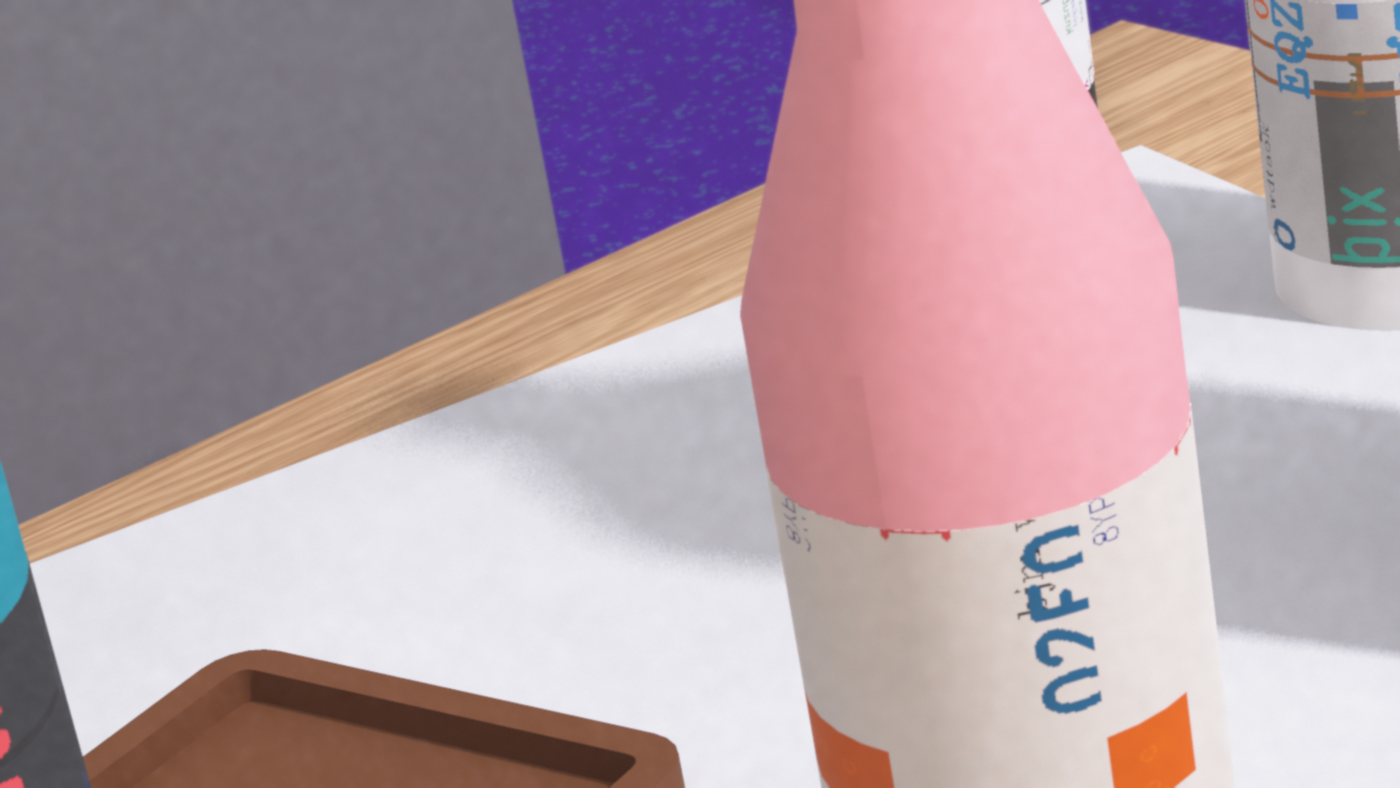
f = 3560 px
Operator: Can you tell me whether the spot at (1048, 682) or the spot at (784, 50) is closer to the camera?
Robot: The spot at (1048, 682)
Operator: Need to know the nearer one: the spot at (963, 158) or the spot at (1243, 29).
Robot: The spot at (963, 158)
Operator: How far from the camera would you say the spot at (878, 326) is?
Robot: 466 millimetres
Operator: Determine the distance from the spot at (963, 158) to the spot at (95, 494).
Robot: 390 millimetres
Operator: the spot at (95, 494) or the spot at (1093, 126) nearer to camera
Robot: The spot at (1093, 126)
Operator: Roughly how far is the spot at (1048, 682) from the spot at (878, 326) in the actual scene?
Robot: 57 millimetres
